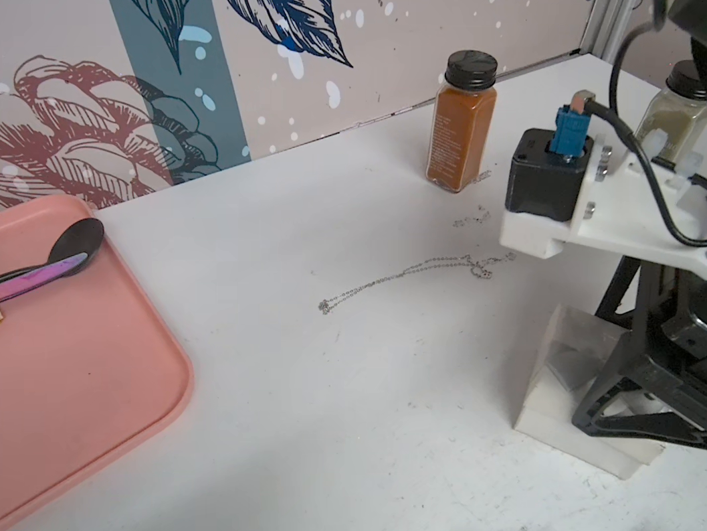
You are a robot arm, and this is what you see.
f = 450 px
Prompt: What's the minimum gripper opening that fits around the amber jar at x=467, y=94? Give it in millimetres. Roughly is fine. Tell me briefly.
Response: My estimate is 50 mm.

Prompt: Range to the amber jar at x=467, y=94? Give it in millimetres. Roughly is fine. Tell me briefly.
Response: Maybe 383 mm.

